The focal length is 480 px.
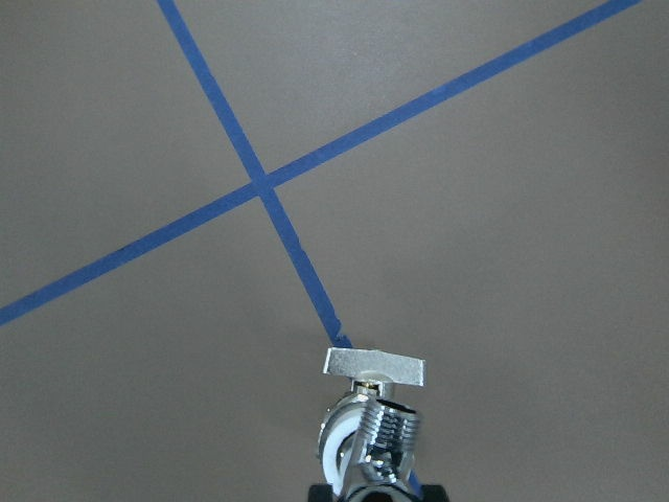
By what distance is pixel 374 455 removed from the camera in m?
0.164

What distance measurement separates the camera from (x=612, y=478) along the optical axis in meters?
0.262

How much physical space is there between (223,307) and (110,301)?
70 millimetres

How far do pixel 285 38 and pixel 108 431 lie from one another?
0.267 m

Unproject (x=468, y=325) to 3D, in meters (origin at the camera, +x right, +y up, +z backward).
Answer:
(0.078, -0.044, -0.279)

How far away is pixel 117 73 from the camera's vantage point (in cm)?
31.9

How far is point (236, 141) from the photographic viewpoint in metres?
0.306

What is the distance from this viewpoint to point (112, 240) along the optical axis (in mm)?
300

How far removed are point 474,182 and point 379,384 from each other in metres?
0.139

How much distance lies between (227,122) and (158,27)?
8.5 centimetres

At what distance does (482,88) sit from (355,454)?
235 mm

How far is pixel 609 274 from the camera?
28.0 cm

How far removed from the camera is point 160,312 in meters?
0.290

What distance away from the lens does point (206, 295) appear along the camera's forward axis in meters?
0.290

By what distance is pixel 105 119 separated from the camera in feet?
1.029

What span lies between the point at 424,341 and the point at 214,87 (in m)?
0.208

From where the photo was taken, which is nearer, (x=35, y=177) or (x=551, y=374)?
(x=551, y=374)

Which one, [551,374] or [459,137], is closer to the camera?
[551,374]

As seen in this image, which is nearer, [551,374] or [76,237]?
[551,374]

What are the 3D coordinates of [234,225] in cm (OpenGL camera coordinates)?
(-6.2, 1.5, -29.7)

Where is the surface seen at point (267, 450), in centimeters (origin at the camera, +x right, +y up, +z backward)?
(-3.8, -11.4, -27.4)
